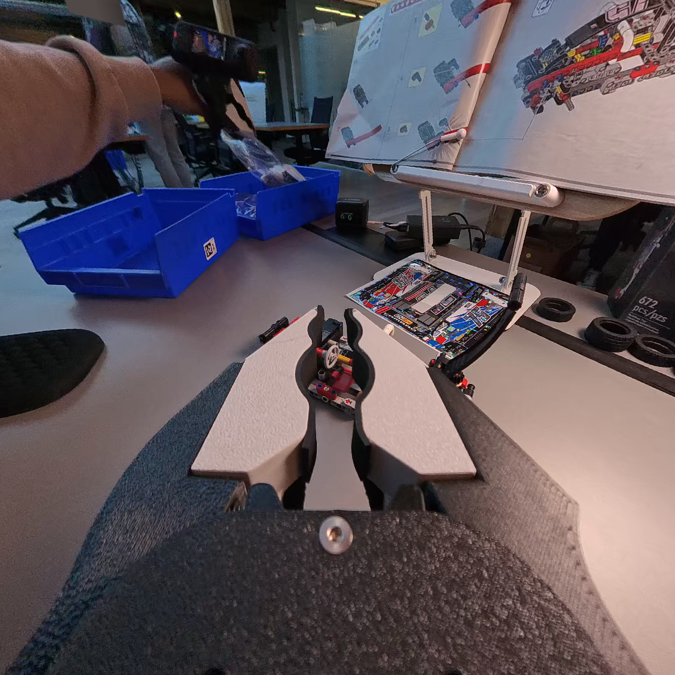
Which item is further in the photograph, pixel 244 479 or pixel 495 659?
pixel 244 479

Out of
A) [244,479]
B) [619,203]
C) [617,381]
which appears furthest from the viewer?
[617,381]

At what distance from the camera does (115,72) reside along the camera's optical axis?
362 mm

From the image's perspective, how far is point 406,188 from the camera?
394.6 cm

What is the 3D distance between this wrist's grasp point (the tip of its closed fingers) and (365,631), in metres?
0.126

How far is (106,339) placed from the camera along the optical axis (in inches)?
14.79

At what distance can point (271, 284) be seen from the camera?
48.4cm

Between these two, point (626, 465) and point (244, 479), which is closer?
point (244, 479)

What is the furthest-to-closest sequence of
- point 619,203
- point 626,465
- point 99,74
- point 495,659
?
point 99,74, point 619,203, point 626,465, point 495,659

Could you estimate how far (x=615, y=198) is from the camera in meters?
0.253

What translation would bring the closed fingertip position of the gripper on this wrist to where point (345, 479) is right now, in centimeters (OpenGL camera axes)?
(0.6, -12.8, -7.5)

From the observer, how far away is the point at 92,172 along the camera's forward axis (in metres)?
2.459

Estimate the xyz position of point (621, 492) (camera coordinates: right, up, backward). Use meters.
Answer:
(0.215, -0.118, -0.215)

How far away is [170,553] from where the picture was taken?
0.047 metres

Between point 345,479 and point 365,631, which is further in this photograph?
point 345,479

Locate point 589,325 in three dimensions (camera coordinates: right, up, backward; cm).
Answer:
(31.3, 1.5, -35.2)

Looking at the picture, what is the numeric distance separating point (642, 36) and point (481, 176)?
0.138 metres

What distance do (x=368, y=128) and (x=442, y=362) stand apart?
0.382 m

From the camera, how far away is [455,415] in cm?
7.7

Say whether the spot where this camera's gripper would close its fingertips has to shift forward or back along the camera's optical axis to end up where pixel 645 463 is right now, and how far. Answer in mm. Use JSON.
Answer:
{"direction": "forward", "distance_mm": 79}

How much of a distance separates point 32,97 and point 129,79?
0.441ft

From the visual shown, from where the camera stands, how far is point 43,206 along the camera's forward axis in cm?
336.1

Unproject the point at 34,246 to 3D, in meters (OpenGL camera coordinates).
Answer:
(-0.452, 0.136, -0.423)

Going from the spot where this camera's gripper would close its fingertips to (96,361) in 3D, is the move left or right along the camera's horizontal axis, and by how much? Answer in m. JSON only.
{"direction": "left", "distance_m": 0.290}

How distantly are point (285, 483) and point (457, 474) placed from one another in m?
0.041

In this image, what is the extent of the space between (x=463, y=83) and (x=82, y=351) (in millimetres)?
533

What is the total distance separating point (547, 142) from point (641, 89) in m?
0.064
